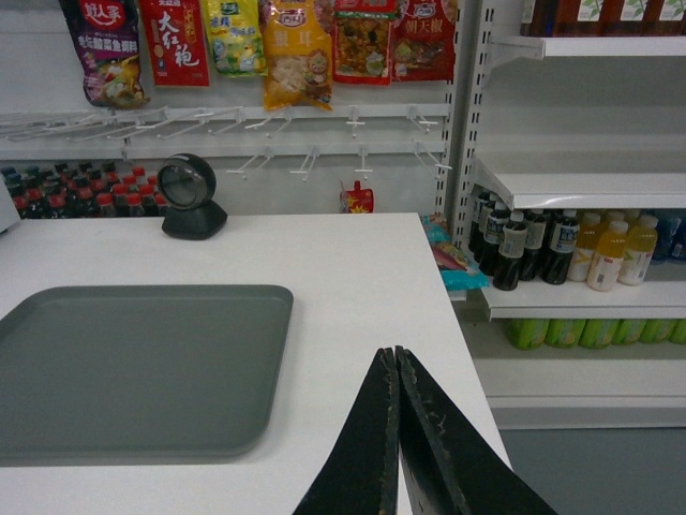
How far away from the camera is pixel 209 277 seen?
2.037 ft

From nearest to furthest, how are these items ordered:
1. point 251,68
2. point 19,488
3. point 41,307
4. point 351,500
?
1. point 351,500
2. point 19,488
3. point 41,307
4. point 251,68

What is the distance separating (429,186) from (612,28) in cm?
56.0

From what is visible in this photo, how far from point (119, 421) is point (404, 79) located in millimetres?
977

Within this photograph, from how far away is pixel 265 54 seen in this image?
103.0 centimetres

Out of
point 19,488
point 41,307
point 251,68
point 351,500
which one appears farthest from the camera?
point 251,68

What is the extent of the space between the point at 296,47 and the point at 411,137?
374 mm

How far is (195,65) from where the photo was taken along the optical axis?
1036 millimetres

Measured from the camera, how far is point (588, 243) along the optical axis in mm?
1093

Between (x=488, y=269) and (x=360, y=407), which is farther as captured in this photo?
(x=488, y=269)

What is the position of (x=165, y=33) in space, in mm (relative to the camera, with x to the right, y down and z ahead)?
(-436, -542, 1004)

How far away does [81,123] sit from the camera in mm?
1114

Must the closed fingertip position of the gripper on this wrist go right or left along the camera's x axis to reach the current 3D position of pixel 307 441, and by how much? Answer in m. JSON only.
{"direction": "left", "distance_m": 0.049}

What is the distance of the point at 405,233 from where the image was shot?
74.2cm

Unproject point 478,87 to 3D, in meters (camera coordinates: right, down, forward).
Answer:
(0.328, -0.463, 1.119)

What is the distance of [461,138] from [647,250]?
0.552 metres

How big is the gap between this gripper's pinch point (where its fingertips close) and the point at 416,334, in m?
0.421

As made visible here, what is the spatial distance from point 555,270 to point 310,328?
2.765ft

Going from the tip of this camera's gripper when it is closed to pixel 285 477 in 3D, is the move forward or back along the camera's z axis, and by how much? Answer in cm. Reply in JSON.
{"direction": "forward", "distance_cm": 25.2}

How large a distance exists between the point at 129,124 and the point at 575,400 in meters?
1.392

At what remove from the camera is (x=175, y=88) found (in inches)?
43.04

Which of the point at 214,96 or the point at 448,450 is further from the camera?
the point at 214,96

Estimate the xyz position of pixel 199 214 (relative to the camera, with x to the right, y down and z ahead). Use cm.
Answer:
(-25.1, -8.5, 71.3)

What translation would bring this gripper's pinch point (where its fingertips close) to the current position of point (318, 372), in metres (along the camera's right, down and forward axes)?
(-0.044, 0.090, 0.355)

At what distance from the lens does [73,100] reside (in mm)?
1103

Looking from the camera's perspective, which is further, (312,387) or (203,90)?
(203,90)

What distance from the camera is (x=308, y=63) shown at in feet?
3.380
